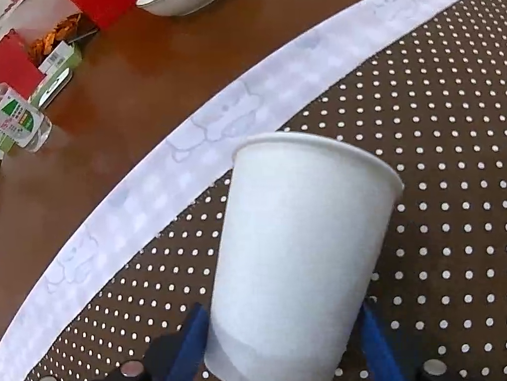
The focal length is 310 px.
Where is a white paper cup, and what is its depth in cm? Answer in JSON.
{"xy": [299, 255], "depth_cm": 9.4}
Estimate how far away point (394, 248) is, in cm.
14.4
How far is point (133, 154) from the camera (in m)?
0.25
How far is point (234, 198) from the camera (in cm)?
10.8
